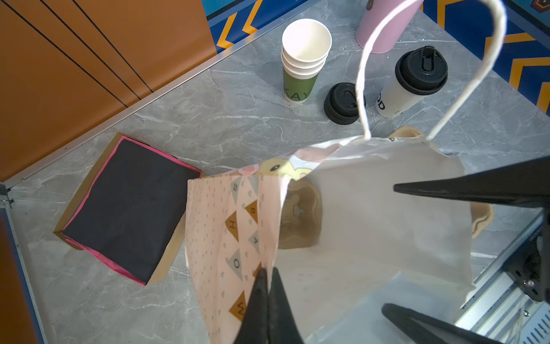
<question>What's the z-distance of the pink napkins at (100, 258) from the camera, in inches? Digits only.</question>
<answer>13.5</answer>
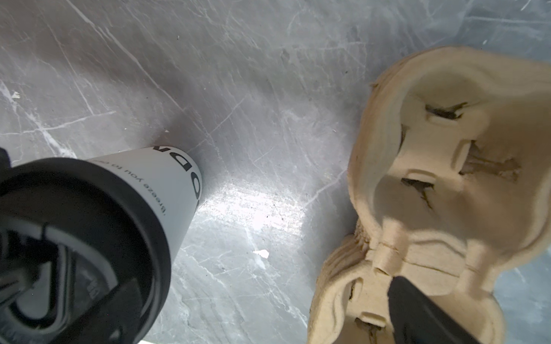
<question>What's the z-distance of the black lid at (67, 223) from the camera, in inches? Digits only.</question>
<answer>3.5</answer>
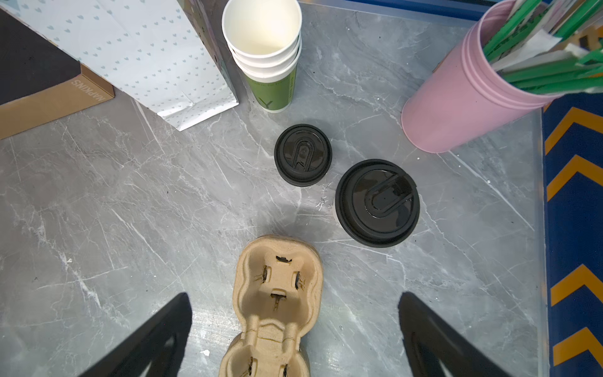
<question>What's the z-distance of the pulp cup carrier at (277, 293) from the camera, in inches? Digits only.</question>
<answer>11.3</answer>
